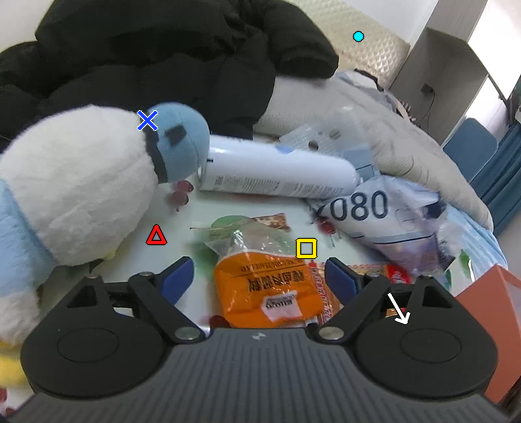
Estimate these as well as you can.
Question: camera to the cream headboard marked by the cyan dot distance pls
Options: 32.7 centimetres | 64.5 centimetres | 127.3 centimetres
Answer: 127.3 centimetres

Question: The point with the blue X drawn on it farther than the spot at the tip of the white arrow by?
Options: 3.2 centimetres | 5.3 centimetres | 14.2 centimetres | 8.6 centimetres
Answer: 8.6 centimetres

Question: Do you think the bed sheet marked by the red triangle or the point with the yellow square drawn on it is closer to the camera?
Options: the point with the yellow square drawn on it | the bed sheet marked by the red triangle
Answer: the bed sheet marked by the red triangle

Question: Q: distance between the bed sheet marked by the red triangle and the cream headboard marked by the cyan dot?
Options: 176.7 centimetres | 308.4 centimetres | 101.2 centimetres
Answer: 176.7 centimetres

